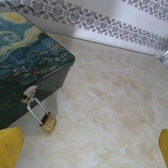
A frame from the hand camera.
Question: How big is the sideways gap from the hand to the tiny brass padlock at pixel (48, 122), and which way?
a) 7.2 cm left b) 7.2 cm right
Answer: a

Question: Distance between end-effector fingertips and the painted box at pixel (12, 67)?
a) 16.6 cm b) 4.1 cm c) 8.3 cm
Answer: a

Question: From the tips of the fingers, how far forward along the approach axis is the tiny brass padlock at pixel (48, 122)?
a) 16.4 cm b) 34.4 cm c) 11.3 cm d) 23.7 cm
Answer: c

